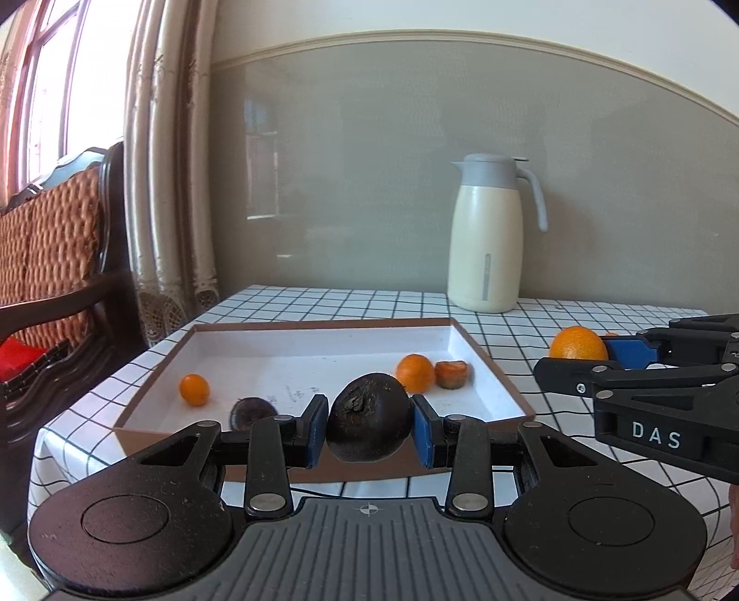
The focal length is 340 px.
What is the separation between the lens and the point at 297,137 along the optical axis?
656mm

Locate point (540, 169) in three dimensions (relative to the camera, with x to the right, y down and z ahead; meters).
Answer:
(0.347, -0.305, 0.596)

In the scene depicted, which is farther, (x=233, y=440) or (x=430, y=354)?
(x=430, y=354)

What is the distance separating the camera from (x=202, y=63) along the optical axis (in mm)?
539

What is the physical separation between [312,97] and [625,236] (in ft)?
2.45

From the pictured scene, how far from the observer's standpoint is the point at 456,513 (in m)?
0.06

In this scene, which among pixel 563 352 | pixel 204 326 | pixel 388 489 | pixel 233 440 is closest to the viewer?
pixel 233 440

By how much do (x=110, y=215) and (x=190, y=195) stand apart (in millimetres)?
235

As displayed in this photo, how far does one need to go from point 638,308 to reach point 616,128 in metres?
0.41

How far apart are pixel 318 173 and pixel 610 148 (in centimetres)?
64.7

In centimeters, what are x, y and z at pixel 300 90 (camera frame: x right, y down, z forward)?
(-14.9, -49.5, 61.9)

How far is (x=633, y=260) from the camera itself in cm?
61.0

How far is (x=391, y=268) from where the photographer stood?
71.6 cm

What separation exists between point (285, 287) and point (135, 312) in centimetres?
39.3

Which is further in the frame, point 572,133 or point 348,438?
point 572,133

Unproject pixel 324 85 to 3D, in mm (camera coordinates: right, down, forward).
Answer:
(-97, -498, 608)

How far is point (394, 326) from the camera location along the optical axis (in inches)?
16.77

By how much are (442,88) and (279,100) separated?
0.35 metres

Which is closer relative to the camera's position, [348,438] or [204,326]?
[348,438]

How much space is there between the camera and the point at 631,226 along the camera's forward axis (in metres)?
0.59

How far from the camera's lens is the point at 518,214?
1.755 feet

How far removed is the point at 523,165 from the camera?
0.60 m

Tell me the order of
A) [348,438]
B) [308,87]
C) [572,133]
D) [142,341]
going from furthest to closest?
[142,341], [308,87], [572,133], [348,438]
